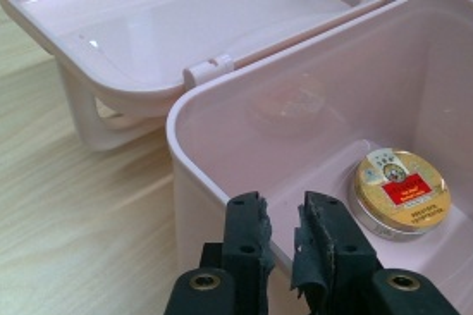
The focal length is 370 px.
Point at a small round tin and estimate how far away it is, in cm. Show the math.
Location: (399, 190)
Edges: (362, 160), (431, 228)
Apparent size = √((431 - 362)² + (228 - 160)²) = 97 px
Physical size ≈ 6.7 cm
Distance from the camera = focal length · physical size / apparent size = 370 · 6.7 / 97 = 25.6 cm
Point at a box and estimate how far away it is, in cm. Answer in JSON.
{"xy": [429, 81], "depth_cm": 25.8}
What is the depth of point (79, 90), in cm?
20.2
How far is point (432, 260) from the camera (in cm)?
26.5
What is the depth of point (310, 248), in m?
0.093
